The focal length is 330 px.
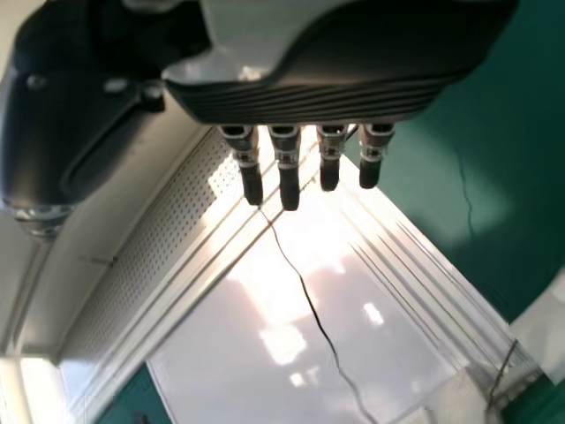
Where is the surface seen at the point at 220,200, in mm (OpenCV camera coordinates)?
(-207, -30, 832)

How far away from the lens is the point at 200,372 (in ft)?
2.469

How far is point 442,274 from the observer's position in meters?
0.537

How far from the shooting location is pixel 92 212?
0.867m

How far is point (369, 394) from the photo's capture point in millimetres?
548

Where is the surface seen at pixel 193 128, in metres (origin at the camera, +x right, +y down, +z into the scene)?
(-0.305, -0.237, 0.901)

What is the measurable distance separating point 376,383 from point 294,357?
0.178 meters

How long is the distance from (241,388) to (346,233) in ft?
1.385

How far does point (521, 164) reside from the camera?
1.624 ft

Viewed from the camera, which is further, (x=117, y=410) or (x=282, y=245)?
(x=117, y=410)

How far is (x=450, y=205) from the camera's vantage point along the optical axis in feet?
1.815

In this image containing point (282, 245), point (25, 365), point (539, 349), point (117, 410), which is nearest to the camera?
point (539, 349)

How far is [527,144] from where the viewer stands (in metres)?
0.494

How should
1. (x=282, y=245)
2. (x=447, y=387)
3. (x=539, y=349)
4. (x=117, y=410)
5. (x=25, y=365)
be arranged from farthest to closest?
(x=25, y=365) > (x=117, y=410) > (x=282, y=245) > (x=447, y=387) > (x=539, y=349)

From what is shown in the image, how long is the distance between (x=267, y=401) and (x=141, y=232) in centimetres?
64.1

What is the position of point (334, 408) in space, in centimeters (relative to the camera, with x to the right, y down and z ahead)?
(6.3, 37.6, 57.3)

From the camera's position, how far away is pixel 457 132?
0.571m

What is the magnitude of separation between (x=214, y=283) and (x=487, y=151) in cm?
66.2

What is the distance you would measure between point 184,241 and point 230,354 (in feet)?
1.075

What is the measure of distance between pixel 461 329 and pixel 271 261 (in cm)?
41.1

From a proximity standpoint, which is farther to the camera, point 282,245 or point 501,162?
point 282,245

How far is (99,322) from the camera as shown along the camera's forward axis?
1.022 m

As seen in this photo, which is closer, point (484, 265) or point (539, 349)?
point (539, 349)
